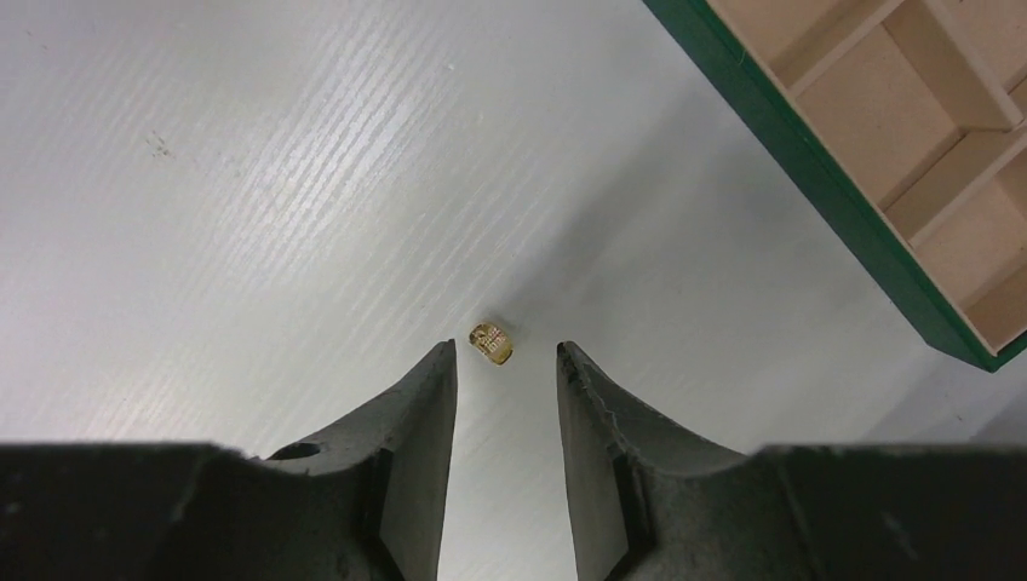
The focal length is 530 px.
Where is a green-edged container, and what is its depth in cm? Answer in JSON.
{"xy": [824, 155], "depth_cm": 13.3}
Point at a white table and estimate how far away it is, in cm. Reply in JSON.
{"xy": [242, 182], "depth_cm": 15.5}
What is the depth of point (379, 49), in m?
0.146
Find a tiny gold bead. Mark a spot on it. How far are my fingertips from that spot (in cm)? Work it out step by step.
Where the fingertips would meet: at (505, 351), depth ≈ 15.0 cm
Tiny gold bead: at (492, 343), depth ≈ 16.7 cm
Ahead = object depth − fingertip depth = 16.7 − 15.0 = 1.7 cm
Right of the fingertips ≈ -0.4 cm
Down from the fingertips ≈ -0.1 cm
Distance = √(ahead² + right² + down²) = √(1.7² + (-0.4)² + (-0.1)²) = 1.7 cm
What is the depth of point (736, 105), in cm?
14.7
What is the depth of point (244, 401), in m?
0.174
